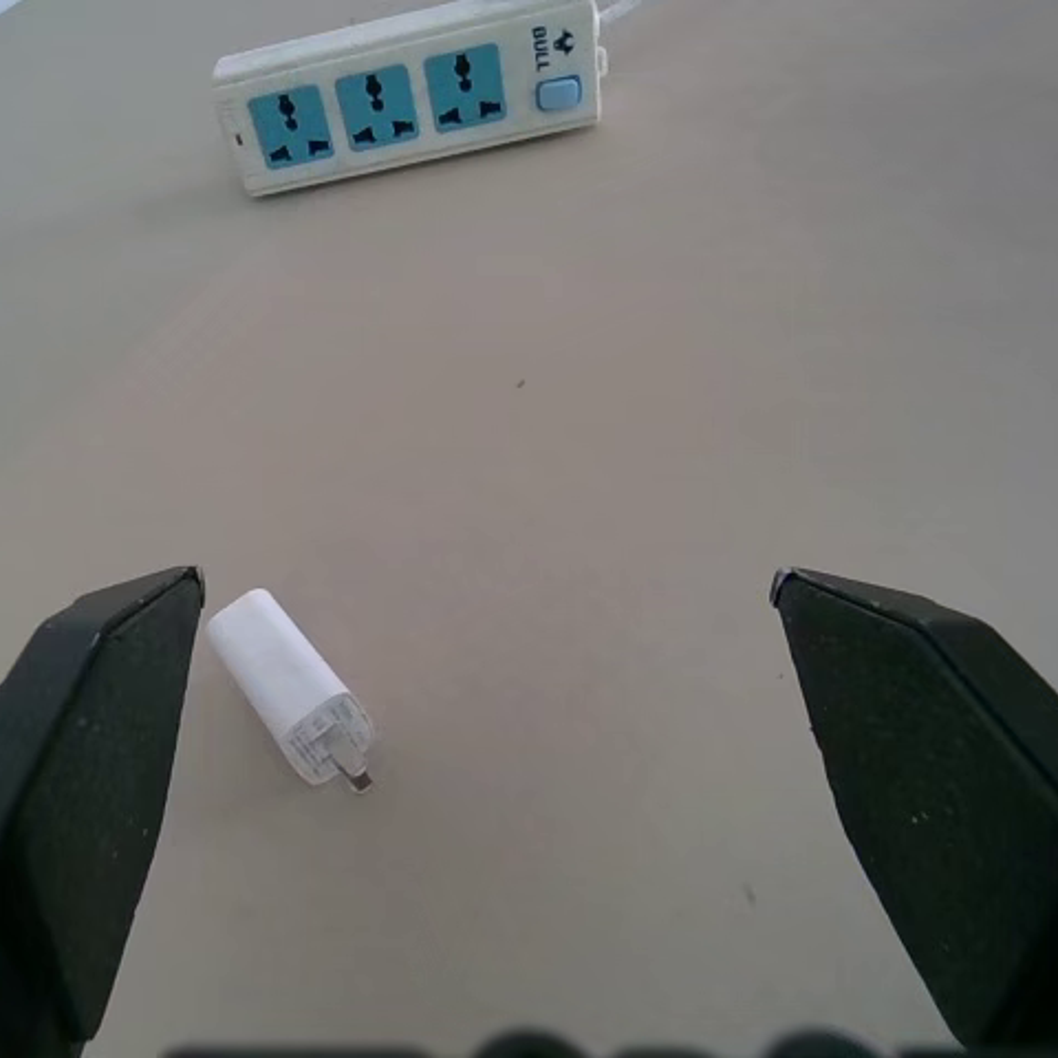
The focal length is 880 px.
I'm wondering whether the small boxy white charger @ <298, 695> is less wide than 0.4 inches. no
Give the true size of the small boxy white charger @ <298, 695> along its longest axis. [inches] 2.4 inches
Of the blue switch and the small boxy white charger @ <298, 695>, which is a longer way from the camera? the blue switch
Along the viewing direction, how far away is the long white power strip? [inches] 14.6 inches
